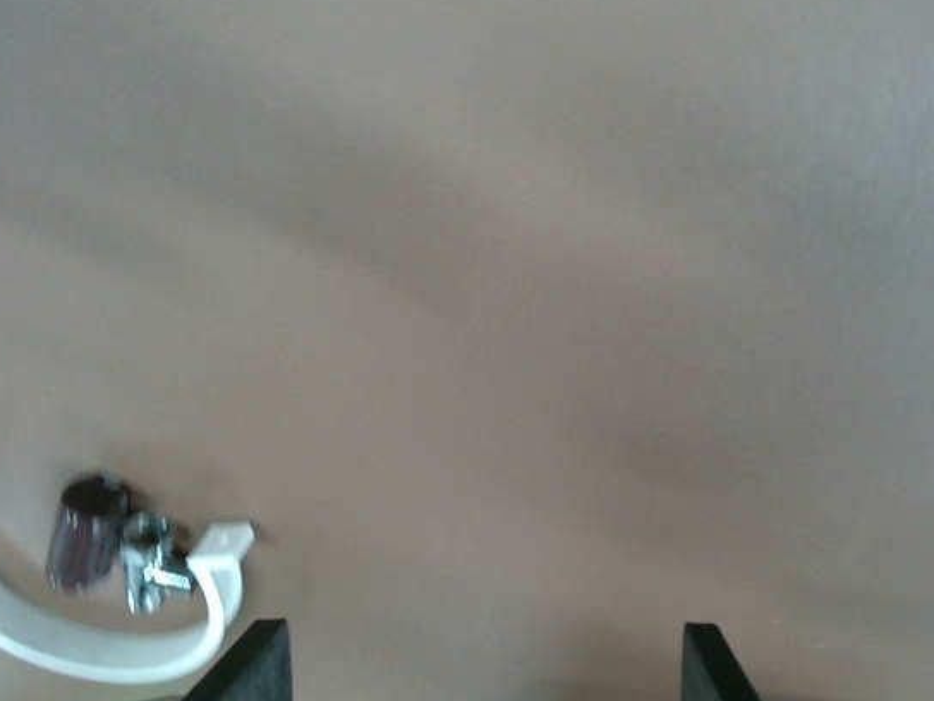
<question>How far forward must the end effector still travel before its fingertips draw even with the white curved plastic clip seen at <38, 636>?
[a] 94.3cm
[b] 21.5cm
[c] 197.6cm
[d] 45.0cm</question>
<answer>b</answer>
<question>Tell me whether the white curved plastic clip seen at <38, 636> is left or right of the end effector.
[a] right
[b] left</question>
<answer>b</answer>
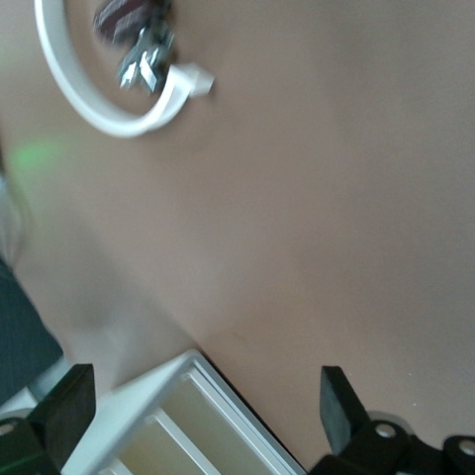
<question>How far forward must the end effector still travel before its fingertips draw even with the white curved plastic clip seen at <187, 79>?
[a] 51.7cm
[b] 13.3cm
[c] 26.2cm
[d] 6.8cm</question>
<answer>b</answer>
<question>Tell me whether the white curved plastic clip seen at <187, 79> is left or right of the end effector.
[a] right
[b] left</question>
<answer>b</answer>
